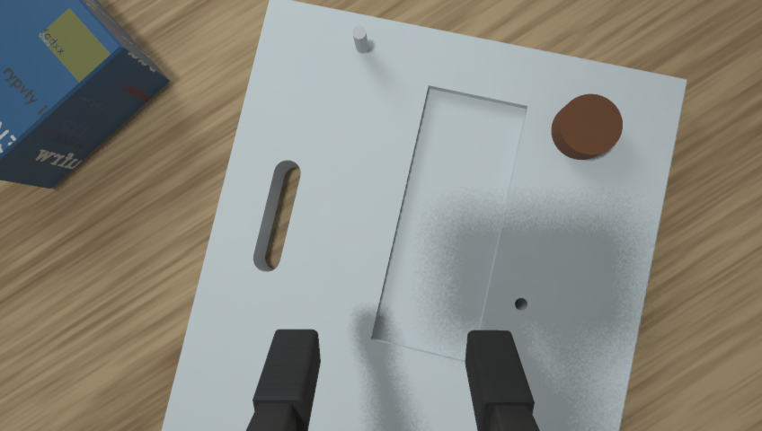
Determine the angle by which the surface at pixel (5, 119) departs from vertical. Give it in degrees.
90

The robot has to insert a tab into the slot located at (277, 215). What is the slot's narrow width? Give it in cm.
0.9

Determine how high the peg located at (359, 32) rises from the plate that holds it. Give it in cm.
1.1

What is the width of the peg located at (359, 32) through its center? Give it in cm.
0.4

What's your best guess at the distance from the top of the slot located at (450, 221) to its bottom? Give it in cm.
0.3

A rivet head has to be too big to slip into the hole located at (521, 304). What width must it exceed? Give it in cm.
0.4

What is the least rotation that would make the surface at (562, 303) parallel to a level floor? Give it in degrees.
0

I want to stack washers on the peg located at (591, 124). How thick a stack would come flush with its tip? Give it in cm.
0.9

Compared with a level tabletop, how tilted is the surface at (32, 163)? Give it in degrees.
90

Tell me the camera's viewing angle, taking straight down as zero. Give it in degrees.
5

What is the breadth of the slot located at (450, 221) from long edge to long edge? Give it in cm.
3.4

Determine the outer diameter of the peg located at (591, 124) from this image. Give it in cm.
1.9

